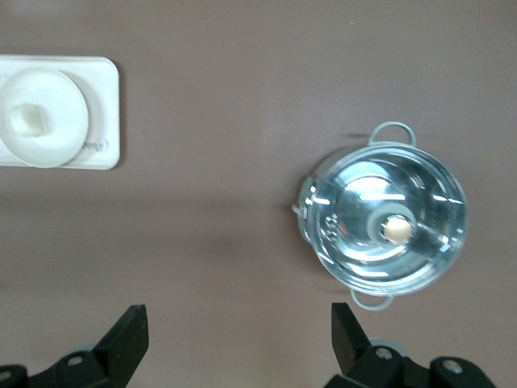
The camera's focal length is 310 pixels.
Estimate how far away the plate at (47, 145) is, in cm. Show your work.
Real size ≈ 19.7 cm
Opposite edges: (44, 69), (44, 167)
Apparent size = 167 - 69 = 98 px
Distance from the camera = focal length × real size / apparent size = 310 × 19.7 / 98 = 62.3 cm
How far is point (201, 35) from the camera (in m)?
0.598
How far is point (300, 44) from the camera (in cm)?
58.7
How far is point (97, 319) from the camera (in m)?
0.690
